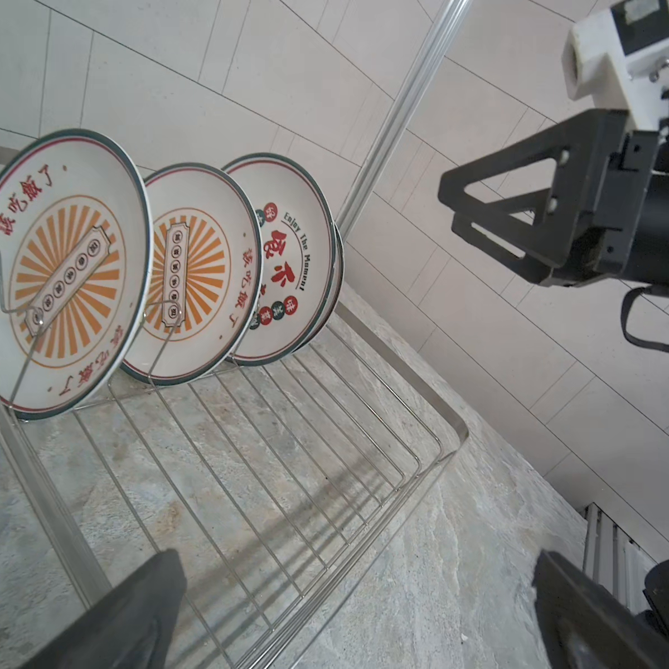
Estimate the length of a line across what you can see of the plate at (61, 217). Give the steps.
True span ≈ 17.9 cm
Edges: (20, 417), (88, 131)
Apparent span = √((88 - 20)² + (417 - 131)²) = 294 px
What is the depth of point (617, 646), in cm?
6.5
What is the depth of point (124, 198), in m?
0.24
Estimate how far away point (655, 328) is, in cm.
60.0
